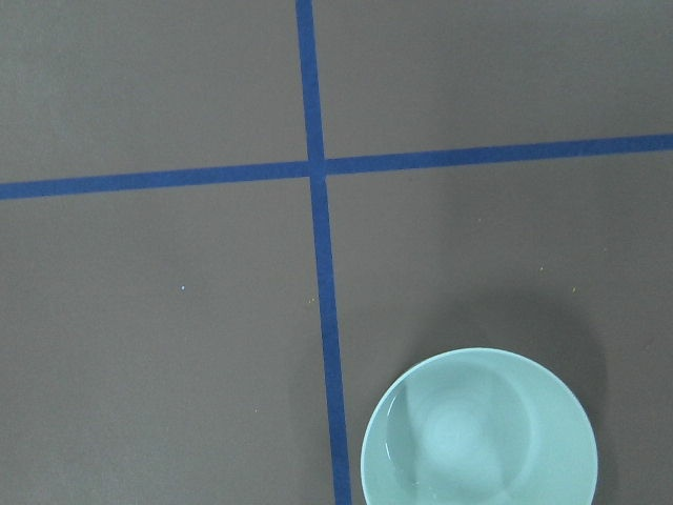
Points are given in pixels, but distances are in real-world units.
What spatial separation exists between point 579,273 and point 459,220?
0.262ft

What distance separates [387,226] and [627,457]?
203 millimetres

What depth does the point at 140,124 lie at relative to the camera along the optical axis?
296 mm

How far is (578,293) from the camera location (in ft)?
0.970

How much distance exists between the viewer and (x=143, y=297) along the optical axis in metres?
0.296

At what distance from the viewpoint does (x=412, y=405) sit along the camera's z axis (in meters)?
0.293

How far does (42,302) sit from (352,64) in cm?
23.7

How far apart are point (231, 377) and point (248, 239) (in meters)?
0.084

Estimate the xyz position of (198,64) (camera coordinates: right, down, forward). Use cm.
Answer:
(-8.4, -11.5, 29.5)

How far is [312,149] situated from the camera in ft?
0.970

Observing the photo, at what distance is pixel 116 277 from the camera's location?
0.296 metres

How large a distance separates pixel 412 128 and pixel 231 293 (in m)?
0.148

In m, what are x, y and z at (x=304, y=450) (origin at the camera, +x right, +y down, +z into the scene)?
(-0.019, 0.119, 0.296)

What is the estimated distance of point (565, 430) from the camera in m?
0.270

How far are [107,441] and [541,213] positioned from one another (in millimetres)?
297

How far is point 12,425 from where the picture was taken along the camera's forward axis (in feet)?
0.972

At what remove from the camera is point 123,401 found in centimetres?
29.6

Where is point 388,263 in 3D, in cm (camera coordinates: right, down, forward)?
(3.2, 0.5, 29.6)
